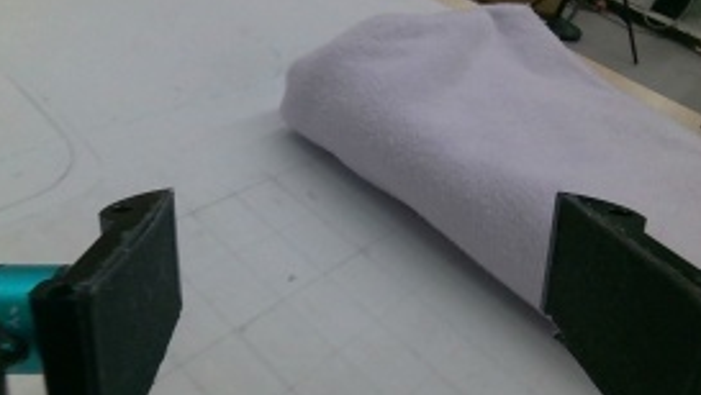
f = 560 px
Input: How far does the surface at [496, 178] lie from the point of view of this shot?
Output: 0.192 m
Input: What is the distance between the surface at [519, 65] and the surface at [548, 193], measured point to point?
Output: 0.127 m
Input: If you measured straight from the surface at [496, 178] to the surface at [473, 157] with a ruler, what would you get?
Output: 0.012 m
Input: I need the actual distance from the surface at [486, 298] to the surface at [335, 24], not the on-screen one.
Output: 0.229 m
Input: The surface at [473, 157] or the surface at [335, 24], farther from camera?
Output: the surface at [335, 24]
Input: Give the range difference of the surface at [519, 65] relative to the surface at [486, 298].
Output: 0.096 m
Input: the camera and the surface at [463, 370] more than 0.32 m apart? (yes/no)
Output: no
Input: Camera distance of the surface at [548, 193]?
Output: 0.190 m
